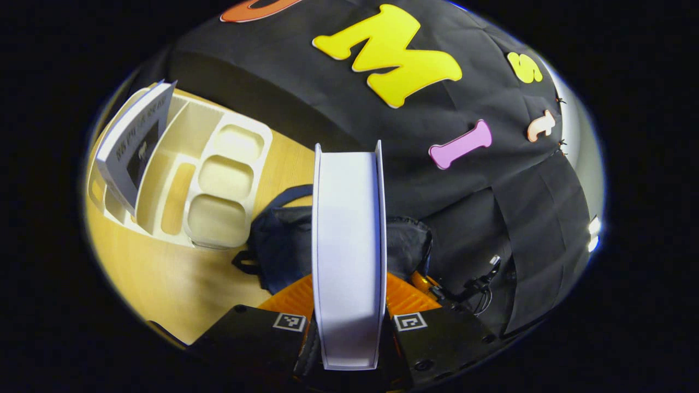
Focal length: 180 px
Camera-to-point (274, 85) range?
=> 0.343 meters
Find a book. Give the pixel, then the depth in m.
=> (349, 245), 0.098 meters
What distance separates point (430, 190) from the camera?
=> 0.773 meters
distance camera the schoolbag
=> 0.371 meters
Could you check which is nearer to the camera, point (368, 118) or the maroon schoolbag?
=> No maroon schoolbag in view, so I can't say.
